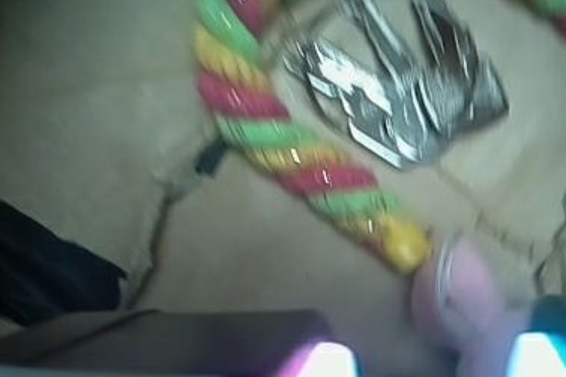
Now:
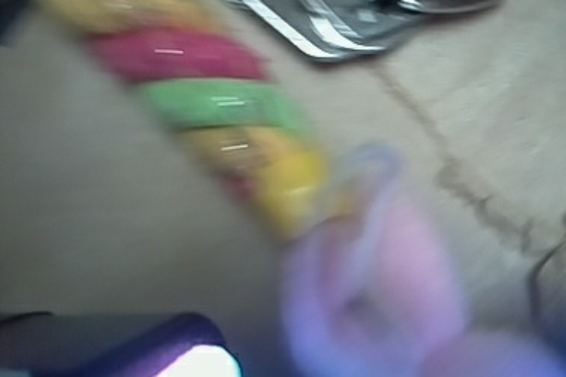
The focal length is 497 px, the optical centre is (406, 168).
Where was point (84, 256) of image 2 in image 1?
[278, 293]
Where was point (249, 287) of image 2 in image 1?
[374, 299]
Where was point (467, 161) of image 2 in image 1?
[492, 213]
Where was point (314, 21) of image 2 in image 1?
[397, 146]
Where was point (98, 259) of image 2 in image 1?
[286, 293]
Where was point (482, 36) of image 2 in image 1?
[494, 138]
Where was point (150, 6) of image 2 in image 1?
[311, 155]
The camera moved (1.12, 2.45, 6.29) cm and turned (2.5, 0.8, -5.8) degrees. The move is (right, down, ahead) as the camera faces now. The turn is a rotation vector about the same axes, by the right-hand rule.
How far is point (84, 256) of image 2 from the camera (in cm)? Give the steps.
Same point in image 1: (278, 293)
Lens distortion: too large to triangulate
Estimated depth ≈ 8.3 cm
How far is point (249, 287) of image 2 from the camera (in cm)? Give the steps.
Same point in image 1: (374, 299)
Lens distortion: small
Corrected for the turn = (374, 299) rotated by (-2.5, -0.8, 5.8) degrees = (352, 318)
Disparity in x = 352 - 249 = 103 px
Pixels from centre = 352 - 406 = -54 px
Depth = (focal length × move right - pixels from centre × move ahead) / disparity = (497 × 1.12 - (-54) × 6.29) / 103 = (556.64 - (-339.66)) / 103 = 896.3 / 103 = 8.7 cm
